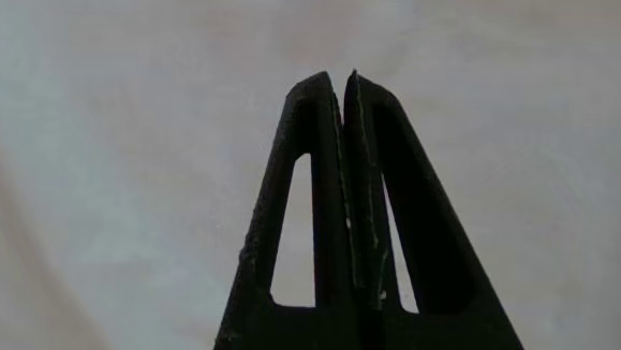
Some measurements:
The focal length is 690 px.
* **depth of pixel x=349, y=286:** 8.7 cm
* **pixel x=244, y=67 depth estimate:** 17.1 cm
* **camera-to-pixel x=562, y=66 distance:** 14.8 cm
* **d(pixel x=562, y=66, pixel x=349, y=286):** 8.7 cm
